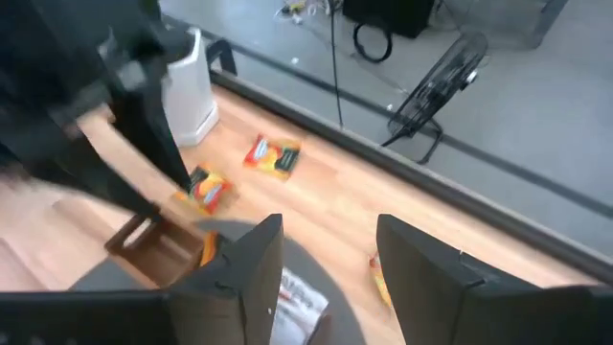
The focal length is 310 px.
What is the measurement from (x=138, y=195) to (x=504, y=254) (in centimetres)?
41.6

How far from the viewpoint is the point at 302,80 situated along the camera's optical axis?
1.929 m

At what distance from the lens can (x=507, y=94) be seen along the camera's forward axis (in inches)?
73.05

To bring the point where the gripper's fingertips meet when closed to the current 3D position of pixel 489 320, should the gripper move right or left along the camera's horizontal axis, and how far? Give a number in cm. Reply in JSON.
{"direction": "right", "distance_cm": 2.2}

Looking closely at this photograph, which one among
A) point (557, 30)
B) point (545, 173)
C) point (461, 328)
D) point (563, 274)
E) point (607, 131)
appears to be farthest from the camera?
point (557, 30)

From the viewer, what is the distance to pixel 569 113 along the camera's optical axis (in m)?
1.754

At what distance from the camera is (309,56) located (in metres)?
2.087

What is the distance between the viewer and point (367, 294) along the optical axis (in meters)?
0.360

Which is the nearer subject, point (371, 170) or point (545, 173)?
point (371, 170)

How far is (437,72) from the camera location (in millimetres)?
1360

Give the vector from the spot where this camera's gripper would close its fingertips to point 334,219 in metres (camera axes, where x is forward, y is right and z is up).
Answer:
(0.309, 0.031, -0.043)

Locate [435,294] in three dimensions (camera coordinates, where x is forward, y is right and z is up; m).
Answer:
(0.071, 0.030, -0.028)

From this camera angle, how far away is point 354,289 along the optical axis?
0.364m

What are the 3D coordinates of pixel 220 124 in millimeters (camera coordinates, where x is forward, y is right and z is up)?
(526, -141, 85)

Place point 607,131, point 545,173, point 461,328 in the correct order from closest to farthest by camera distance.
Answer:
point 461,328 < point 545,173 < point 607,131

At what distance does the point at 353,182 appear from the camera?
0.455 m

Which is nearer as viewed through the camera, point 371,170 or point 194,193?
point 194,193

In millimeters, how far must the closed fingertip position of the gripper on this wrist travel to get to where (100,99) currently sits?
169

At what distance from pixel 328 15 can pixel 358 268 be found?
2.444 m

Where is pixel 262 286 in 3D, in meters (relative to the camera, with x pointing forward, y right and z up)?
(0.073, -0.010, -0.026)

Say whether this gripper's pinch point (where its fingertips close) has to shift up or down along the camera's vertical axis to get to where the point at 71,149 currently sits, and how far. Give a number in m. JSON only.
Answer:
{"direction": "up", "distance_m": 0.032}

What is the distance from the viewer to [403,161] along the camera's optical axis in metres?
0.460

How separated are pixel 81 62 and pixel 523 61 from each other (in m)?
2.559

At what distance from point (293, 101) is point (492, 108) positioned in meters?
1.150

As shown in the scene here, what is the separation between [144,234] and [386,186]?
0.325 metres

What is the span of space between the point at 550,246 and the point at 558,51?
2444mm

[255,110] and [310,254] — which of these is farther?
[255,110]
